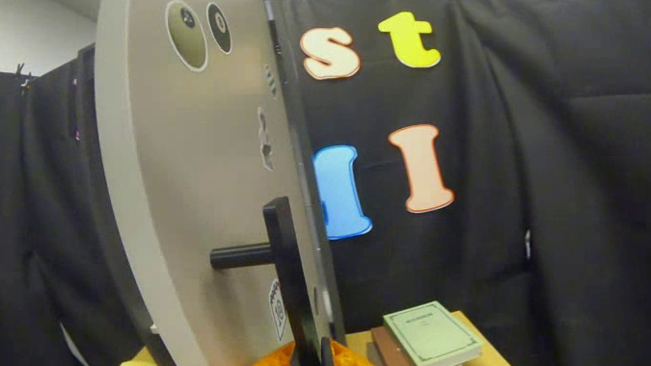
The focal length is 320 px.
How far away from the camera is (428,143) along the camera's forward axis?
452 mm

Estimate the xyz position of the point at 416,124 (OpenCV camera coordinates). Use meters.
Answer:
(0.139, -0.104, 0.453)

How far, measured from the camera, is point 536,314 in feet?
1.16

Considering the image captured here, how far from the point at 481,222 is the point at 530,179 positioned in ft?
0.36

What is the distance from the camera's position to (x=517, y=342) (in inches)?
14.87

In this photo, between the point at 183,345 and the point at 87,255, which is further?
the point at 87,255

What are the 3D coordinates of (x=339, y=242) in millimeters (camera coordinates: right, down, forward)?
(20, 96, 433)

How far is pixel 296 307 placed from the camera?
0.331 feet

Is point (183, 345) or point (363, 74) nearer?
point (183, 345)

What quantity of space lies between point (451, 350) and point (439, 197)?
10.24 inches

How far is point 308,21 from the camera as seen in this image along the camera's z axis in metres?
0.45

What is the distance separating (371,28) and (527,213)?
1.356 feet

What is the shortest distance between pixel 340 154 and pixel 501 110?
0.882 ft

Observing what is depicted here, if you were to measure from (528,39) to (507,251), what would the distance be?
1.230 ft

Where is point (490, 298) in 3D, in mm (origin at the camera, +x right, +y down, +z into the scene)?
(276, 205, 422)

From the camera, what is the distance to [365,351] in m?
0.33

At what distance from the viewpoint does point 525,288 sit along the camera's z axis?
0.38 metres

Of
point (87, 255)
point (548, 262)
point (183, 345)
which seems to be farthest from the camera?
point (87, 255)

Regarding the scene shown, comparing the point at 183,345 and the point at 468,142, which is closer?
the point at 183,345

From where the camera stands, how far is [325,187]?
1.399 feet

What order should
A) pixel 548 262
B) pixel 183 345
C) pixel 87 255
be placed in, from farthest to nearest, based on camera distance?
1. pixel 87 255
2. pixel 548 262
3. pixel 183 345

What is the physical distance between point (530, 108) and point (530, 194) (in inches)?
5.59

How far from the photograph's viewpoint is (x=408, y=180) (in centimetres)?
44.8
